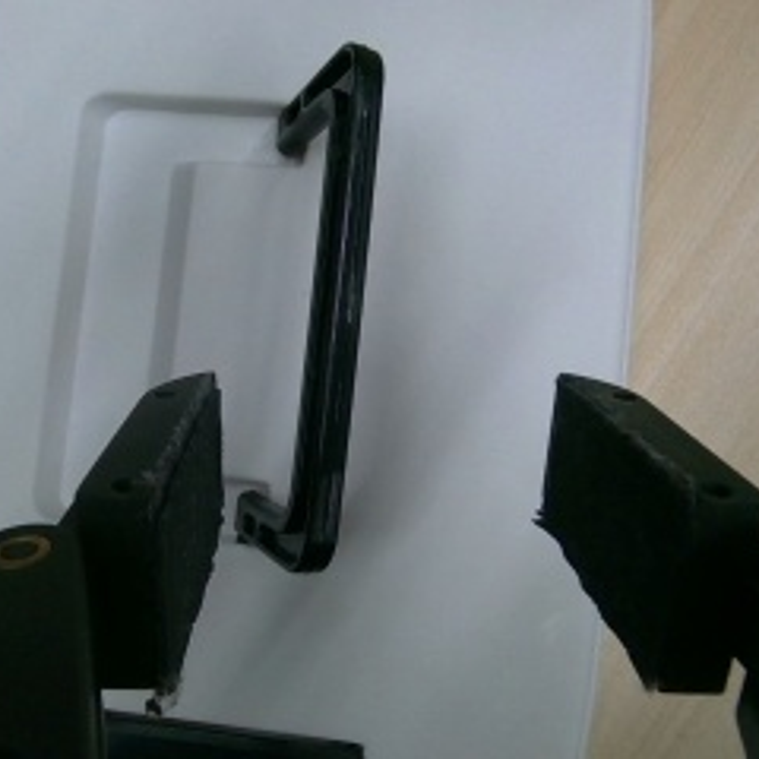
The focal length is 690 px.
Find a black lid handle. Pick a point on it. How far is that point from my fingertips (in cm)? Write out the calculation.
Where the fingertips would meet: at (384, 425), depth: about 11.4 cm
Black lid handle: at (336, 298), depth: about 12.9 cm
Ahead = object depth - fingertip depth = 12.9 - 11.4 = 1.5 cm
Right of the fingertips: about -0.8 cm
Down from the fingertips: about -2.3 cm
Total distance = sqrt(ahead^2 + right^2 + down^2) = sqrt(1.5^2 + (-0.8)^2 + (-2.3)^2) = 2.9 cm
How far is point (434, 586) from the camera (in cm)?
16.9
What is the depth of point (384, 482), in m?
0.171
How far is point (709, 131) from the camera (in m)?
0.192
